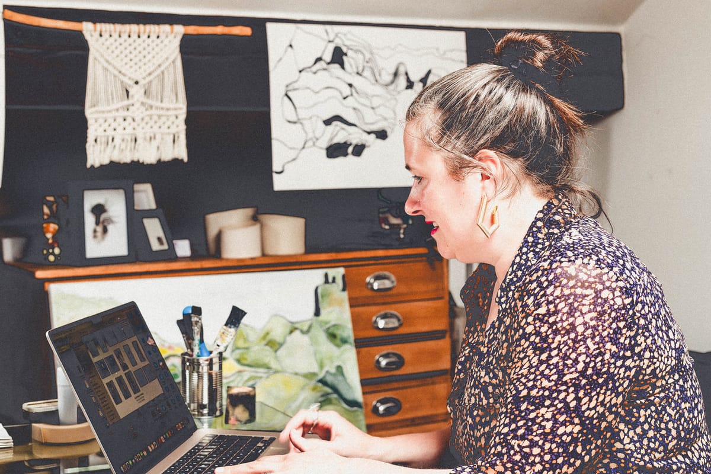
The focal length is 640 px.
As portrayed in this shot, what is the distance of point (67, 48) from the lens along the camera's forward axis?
2373 millimetres

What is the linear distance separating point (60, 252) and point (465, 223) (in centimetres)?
183

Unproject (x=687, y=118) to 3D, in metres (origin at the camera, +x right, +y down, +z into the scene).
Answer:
(1.32, -0.47, 2.55)

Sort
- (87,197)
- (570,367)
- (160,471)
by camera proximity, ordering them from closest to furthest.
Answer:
(570,367), (160,471), (87,197)

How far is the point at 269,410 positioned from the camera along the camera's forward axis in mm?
1726

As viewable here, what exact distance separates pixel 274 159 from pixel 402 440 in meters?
1.60

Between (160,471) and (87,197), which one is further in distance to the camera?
(87,197)

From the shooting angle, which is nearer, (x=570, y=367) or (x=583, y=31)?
(x=570, y=367)

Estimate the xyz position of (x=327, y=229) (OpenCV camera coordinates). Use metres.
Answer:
(-0.14, -0.04, 3.11)

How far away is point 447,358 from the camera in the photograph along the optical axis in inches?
111

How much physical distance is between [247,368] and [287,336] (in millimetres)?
206

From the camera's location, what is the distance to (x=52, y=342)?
3.57 feet

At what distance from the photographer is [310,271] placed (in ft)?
8.76

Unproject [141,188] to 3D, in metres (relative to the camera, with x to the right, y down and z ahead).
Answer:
(-0.89, -0.20, 2.67)

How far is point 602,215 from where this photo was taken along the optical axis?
294 centimetres

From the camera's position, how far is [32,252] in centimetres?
266

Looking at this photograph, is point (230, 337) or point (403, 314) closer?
point (230, 337)

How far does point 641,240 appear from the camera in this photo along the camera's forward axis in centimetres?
287

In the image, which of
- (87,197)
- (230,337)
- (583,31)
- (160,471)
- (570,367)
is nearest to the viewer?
(570,367)

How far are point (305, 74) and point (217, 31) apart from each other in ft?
1.27

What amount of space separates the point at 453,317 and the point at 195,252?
1.21m

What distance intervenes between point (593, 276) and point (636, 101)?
2.31 meters

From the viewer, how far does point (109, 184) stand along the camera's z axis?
2.43 m
